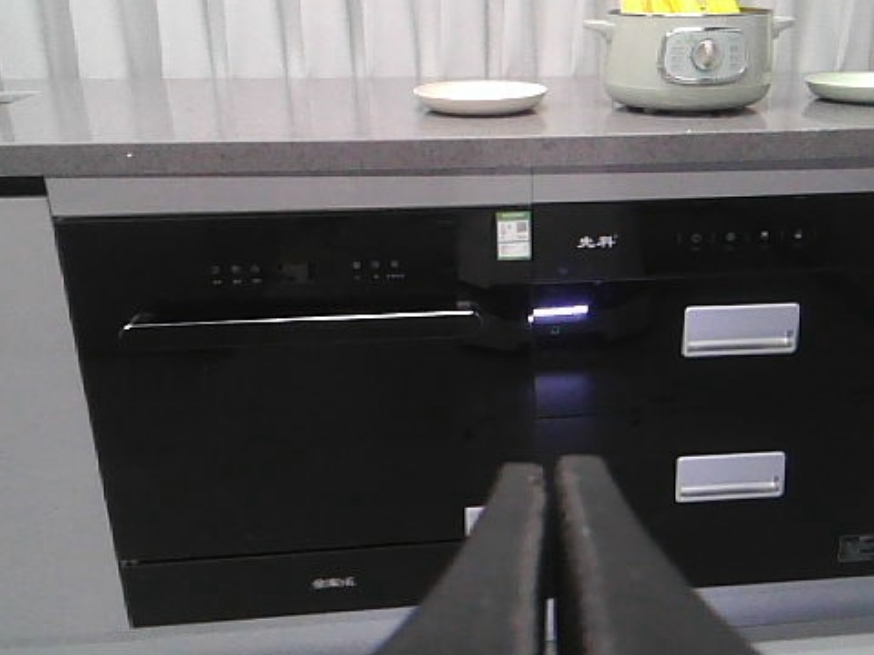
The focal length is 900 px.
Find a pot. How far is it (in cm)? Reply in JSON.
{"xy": [667, 60], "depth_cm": 121.6}
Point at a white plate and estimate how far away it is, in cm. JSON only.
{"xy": [505, 100], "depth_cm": 124.7}
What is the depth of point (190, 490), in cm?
124.1
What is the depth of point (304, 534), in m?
1.290
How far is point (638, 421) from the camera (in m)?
1.295
